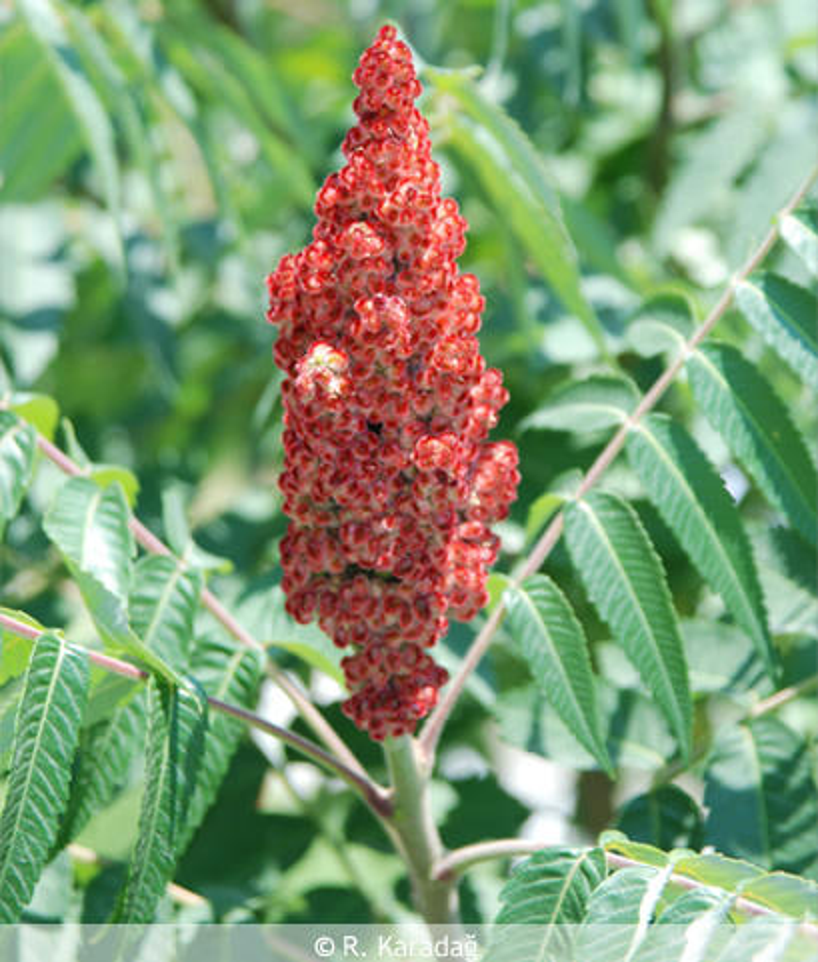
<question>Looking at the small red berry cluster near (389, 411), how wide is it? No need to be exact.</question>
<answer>5 cm wide.</answer>
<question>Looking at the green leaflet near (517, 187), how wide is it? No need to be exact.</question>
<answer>2 cm wide.</answer>
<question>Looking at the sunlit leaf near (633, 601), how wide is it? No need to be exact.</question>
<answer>2 cm wide.</answer>
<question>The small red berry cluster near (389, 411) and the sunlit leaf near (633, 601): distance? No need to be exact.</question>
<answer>About 8 cm apart.</answer>
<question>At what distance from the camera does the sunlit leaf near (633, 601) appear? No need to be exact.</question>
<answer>I'd estimate 49 cm.</answer>
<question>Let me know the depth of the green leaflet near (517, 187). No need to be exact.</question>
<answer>Its depth is about 57 cm.</answer>
